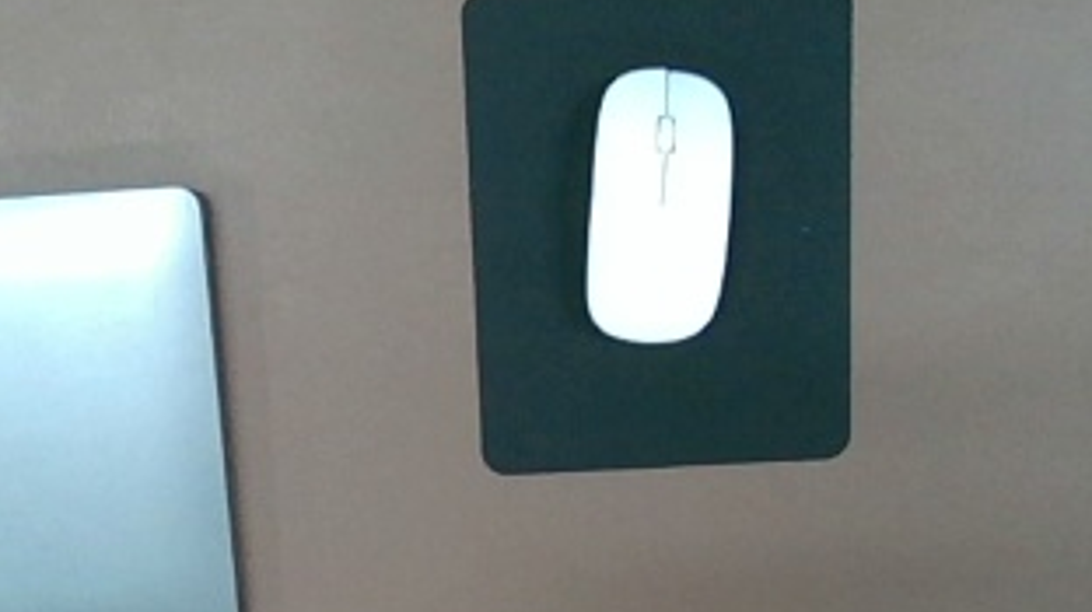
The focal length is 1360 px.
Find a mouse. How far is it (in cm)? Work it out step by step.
Pixel: (663, 120)
Edges: (651, 345), (669, 69)
Apparent span = sqrt((669 - 651)**2 + (345 - 69)**2) = 277 px
Real span ~ 11.4 cm
Depth = focal length * real span / apparent span = 1360 * 11.4 / 277 = 56.0 cm
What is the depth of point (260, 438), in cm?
61.1
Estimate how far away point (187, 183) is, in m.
0.588
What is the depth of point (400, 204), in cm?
58.9
